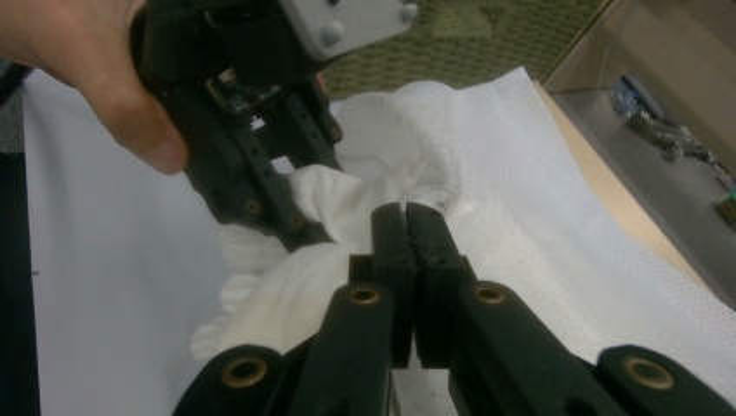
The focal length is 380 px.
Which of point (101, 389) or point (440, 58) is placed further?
point (440, 58)

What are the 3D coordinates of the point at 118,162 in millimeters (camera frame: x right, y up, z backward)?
(-187, 34, -282)

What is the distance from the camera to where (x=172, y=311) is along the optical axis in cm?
24.1

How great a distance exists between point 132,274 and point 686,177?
234.2 cm

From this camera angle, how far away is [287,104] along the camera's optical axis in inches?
6.85

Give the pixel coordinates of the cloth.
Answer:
[365,208]

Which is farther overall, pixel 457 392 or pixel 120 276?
pixel 120 276

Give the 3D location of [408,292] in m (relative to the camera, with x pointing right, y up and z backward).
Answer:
(0.009, -0.018, -0.078)

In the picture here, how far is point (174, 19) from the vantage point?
0.123 metres

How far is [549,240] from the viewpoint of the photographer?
1.196 feet

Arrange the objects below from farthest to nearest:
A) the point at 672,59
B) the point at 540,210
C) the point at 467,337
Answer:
1. the point at 672,59
2. the point at 540,210
3. the point at 467,337

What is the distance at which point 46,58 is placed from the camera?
125mm

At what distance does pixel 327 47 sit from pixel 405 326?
78 mm

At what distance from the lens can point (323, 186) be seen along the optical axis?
0.169 m

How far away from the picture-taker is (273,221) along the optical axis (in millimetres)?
162

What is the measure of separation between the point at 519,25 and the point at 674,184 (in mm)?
1893

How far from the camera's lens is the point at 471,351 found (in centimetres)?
6.3

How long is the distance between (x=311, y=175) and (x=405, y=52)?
0.823 feet
